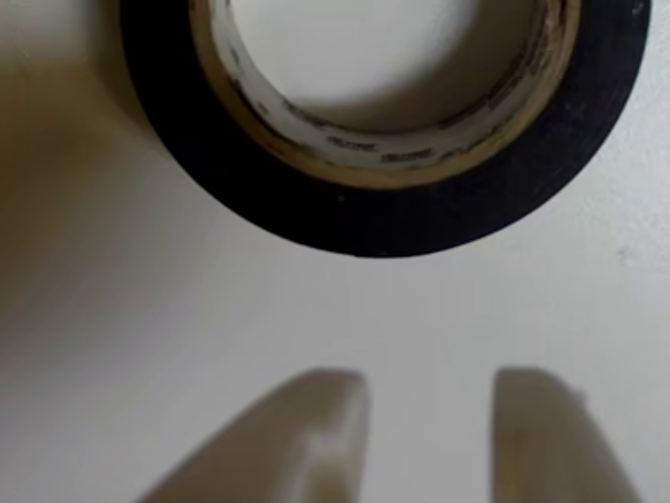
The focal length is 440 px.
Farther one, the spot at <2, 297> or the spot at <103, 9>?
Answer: Farther: the spot at <2, 297>
